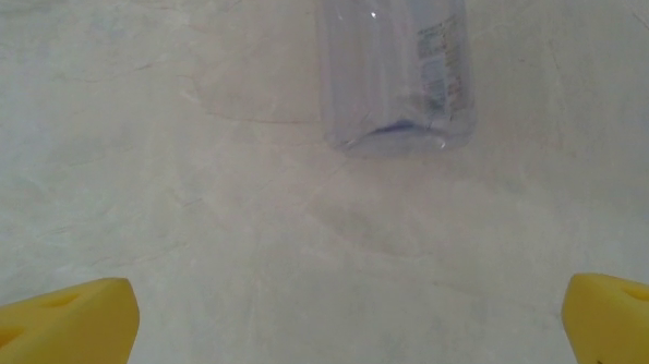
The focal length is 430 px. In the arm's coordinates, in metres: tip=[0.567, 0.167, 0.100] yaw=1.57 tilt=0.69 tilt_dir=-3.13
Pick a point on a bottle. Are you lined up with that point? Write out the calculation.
Bottle: pixel (392, 8)
Spot straight below the gripper: (350, 272)
Error right in the image ≈ 0.016 m
Error up in the image ≈ 0.086 m
Image right, in the arm's axes = (cos(yaw), sin(yaw)) = (cos(1.57), sin(1.57)) = (0.001, 1.000)
Image up, in the arm's axes = (-sin(yaw), cos(yaw)) = (-1.000, 0.001)
Move = error right × image right + error up × image up = 0.016 × (0.001, 1.000) + 0.086 × (-1.000, 0.001) = (-0.086, 0.016) m
Goal = tip + move = (0.567, 0.167) + (-0.086, 0.016) = (0.481, 0.183) m
Distance to move = √((-0.086)² + 0.016²) = 0.087 m
Lined up (within 0.02 m)? 0.087 ≥ 0.02, so no
